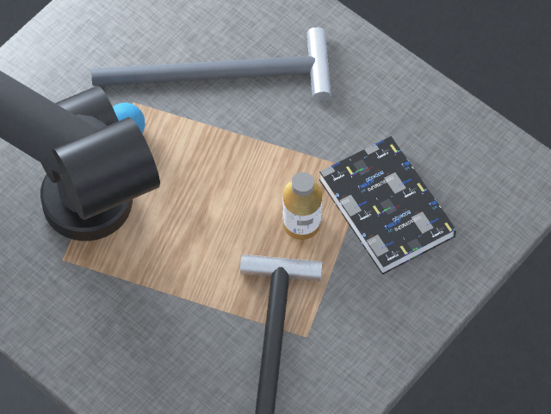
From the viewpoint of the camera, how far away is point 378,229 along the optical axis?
261.2 centimetres

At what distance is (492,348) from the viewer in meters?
3.48

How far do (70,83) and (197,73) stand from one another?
186 millimetres

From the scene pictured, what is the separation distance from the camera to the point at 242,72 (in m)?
2.74

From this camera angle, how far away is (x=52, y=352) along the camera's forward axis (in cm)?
254.9

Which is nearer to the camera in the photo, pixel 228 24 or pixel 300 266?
pixel 300 266

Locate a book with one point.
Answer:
(386, 204)

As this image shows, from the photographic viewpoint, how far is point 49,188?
2.63 metres

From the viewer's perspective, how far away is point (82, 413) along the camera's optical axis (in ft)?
8.22

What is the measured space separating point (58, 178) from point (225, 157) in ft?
0.99

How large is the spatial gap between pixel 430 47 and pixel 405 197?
1203mm

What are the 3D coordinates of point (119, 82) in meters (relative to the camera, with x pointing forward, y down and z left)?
(2.738, -0.178, 0.224)

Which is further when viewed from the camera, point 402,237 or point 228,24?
point 228,24

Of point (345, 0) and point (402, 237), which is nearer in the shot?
point (402, 237)

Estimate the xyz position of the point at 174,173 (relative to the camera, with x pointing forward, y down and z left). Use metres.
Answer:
(2.681, -0.047, 0.142)

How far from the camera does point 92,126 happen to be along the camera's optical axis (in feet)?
7.83

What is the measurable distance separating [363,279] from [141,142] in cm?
42.7

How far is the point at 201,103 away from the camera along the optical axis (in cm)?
273.8
